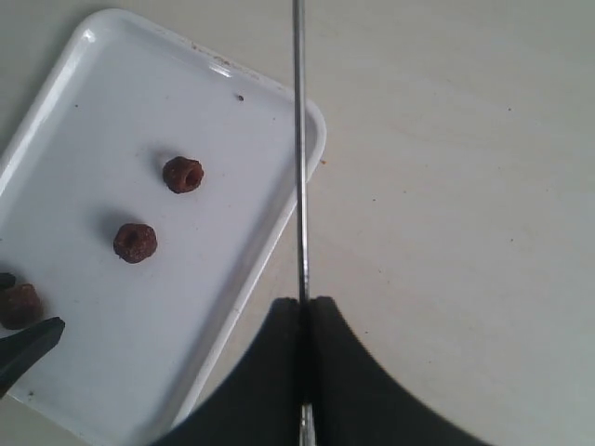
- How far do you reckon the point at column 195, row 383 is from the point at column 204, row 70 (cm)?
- About 20.9 centimeters apart.
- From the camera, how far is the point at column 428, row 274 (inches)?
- It's about 11.7 inches away.
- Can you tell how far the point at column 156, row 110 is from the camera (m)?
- Around 0.321 meters.
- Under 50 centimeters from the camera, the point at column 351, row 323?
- Yes
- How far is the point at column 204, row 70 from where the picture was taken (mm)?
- Estimated at 321 millimeters.
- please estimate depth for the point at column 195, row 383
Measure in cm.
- Looks like 29.3 centimeters.
